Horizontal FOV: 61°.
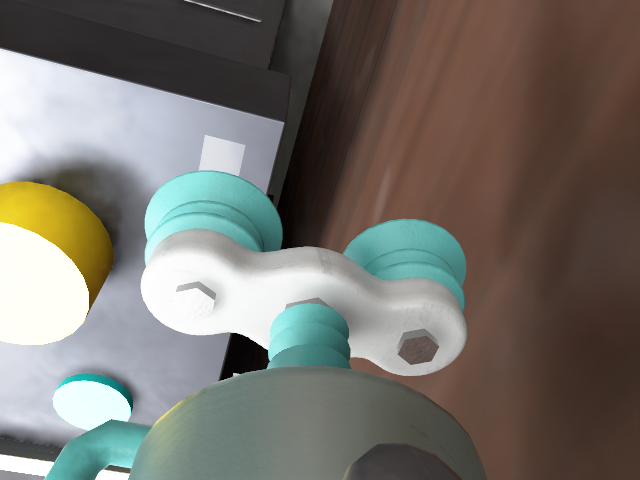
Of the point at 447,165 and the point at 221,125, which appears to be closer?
the point at 447,165

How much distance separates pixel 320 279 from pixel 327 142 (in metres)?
0.499

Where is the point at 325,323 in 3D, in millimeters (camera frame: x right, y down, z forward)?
(1, 16, 105)

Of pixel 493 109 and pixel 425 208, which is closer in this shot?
pixel 493 109

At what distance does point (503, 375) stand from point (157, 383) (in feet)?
1.258

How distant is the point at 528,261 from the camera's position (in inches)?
5.58

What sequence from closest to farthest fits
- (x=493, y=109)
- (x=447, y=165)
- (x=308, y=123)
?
(x=493, y=109), (x=447, y=165), (x=308, y=123)

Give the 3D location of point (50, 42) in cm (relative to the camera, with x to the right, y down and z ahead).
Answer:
(-16.9, -12.4, 33.7)

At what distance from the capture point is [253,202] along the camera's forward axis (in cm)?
12.3

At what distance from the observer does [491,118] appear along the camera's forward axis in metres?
0.185

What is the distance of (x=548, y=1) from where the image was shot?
163mm

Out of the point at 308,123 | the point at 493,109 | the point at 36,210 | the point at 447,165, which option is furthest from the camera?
the point at 308,123

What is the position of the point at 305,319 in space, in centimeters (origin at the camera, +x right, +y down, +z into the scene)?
(-0.3, 1.5, 10.5)

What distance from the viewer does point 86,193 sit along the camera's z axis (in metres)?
0.362

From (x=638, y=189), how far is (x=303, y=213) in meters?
0.562

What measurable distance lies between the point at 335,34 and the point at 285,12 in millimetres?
346

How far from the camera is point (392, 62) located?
35.9cm

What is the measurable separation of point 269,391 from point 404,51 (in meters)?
0.306

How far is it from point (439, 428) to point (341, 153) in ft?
1.401

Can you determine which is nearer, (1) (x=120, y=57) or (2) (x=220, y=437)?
(2) (x=220, y=437)

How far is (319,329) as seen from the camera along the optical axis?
10.1 centimetres

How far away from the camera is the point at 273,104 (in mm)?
355

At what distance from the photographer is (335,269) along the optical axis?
0.108 metres
